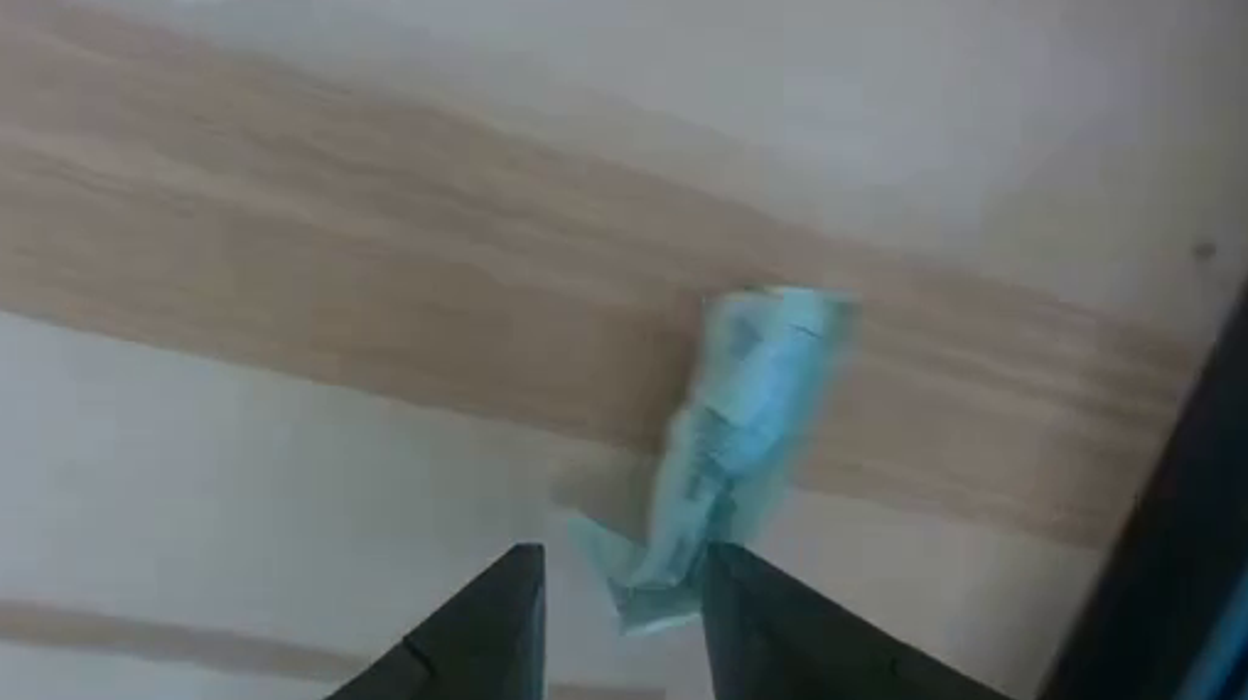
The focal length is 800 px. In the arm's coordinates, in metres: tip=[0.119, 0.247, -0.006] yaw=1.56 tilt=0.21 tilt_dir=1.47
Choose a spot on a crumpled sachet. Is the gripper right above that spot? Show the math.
Crumpled sachet: pixel (627, 578)
Going straight down, the gripper lands at: (610, 538)
Gap right in the picture: about 0.002 m
Gap up in the picture: about -0.006 m
Picture right, in the arm's axes = (cos(yaw), sin(yaw)) = (cos(1.56), sin(1.56)) = (0.011, 1.000)
Picture up, in the arm's axes = (-sin(yaw), cos(yaw)) = (-1.000, 0.011)
Move = gap right * picture right + gap up * picture up = 0.002 * (0.011, 1.000) + (-0.006) * (-1.000, 0.011) = (0.006, 0.002) m
Target = tip + move = (0.119, 0.247) + (0.006, 0.002) = (0.125, 0.249) m
Length of the move = sqrt(0.006^2 + 0.002^2) = 0.006 m
Lined up (within 0.02 m)? 0.006 < 0.02, so yes
